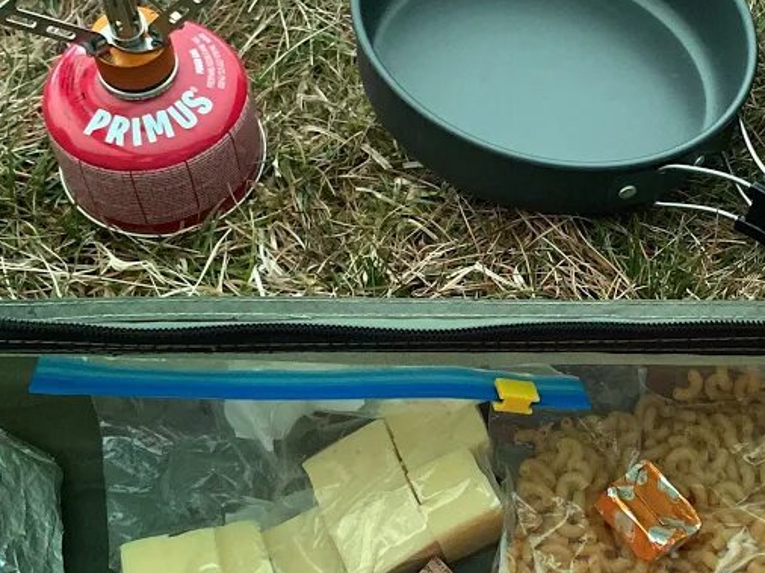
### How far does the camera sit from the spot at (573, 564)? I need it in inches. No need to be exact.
Approx. 28 in

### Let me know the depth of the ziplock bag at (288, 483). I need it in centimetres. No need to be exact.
Approx. 74 cm

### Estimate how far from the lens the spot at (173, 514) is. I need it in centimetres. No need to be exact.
Approx. 72 cm

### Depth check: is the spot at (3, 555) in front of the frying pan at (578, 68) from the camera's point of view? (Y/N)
Y

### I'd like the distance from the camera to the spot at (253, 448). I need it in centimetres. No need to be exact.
Approx. 74 cm

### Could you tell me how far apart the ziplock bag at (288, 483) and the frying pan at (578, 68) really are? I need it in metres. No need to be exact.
Approx. 0.24 m

